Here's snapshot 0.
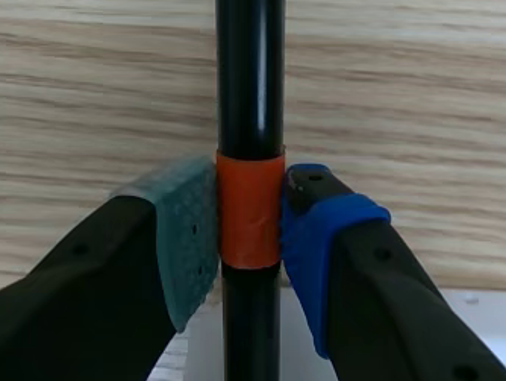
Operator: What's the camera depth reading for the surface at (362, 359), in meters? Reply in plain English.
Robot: Estimated at 0.082 meters.
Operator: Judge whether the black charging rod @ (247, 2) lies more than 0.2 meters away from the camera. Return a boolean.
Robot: False
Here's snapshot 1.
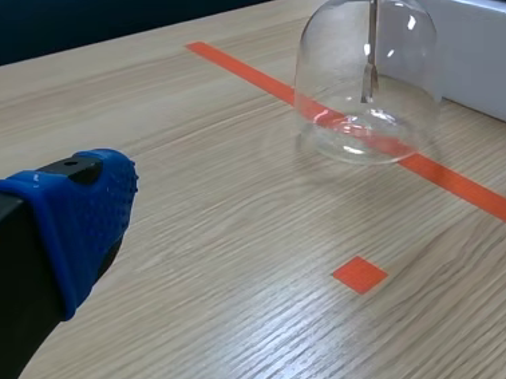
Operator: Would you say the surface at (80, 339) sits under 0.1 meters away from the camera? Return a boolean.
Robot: False
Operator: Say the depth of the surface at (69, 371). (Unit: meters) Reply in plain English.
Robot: Estimated at 0.217 meters.
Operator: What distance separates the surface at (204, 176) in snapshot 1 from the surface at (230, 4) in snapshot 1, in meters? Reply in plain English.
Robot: Estimated: 0.377 meters.
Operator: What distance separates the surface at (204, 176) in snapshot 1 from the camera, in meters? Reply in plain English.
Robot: The depth is 0.329 meters.
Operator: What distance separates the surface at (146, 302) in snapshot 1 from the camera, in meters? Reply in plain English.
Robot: Depth: 0.246 meters.
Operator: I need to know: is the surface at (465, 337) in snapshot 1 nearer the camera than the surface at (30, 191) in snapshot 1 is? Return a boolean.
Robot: False
